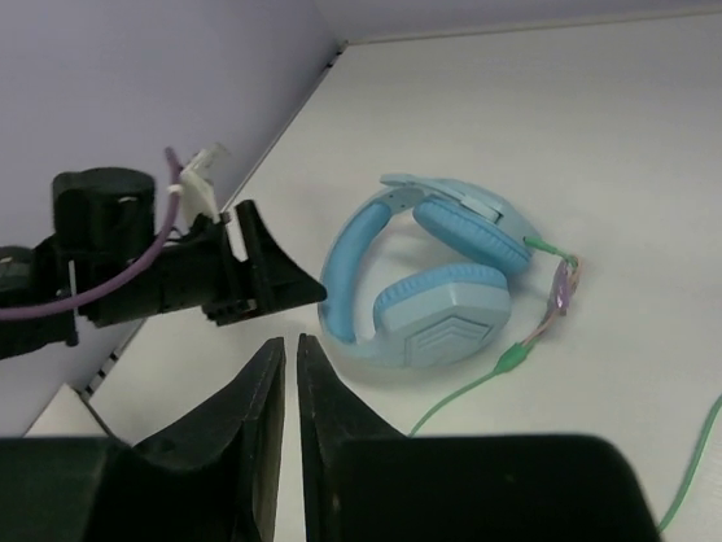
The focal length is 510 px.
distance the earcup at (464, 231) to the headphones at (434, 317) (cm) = 8.0
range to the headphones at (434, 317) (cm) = 37.9
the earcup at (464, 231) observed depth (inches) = 16.1
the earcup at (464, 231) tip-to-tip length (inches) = 4.1
